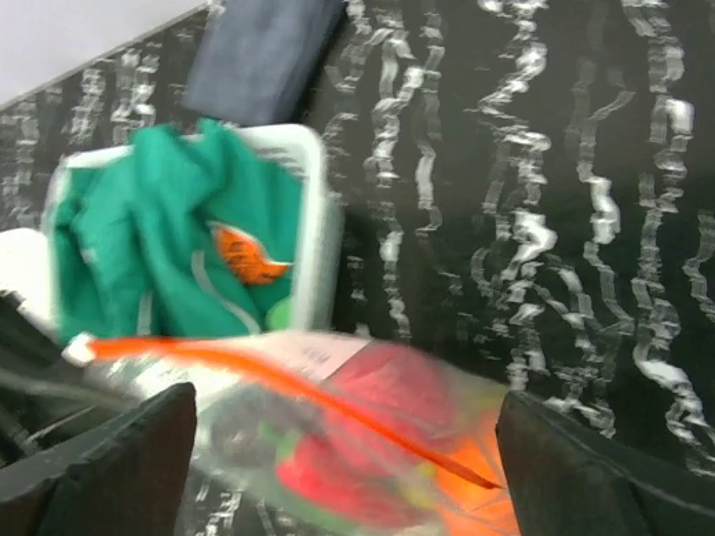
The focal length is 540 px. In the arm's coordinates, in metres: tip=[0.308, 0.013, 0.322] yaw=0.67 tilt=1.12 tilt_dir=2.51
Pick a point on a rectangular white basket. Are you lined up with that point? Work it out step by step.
Rectangular white basket: pixel (294, 145)
Going straight down, the gripper lands at: (543, 416)
Gap right in the image ≈ -0.157 m
Gap up in the image ≈ 0.216 m
Image right, in the arm's axes = (cos(yaw), sin(yaw)) = (cos(0.67), sin(0.67)) = (0.784, 0.621)
Image up, in the arm's axes = (-sin(yaw), cos(yaw)) = (-0.621, 0.784)
Move = gap right · image right + gap up · image up = -0.157 · (0.784, 0.621) + 0.216 · (-0.621, 0.784) = (-0.257, 0.072) m
New position = tip + move = (0.308, 0.013) + (-0.257, 0.072) = (0.051, 0.085) m
Length of the move = √((-0.257)² + 0.072²) = 0.267 m
Lined up (within 0.02 m)? 0.267 ≥ 0.02, so no
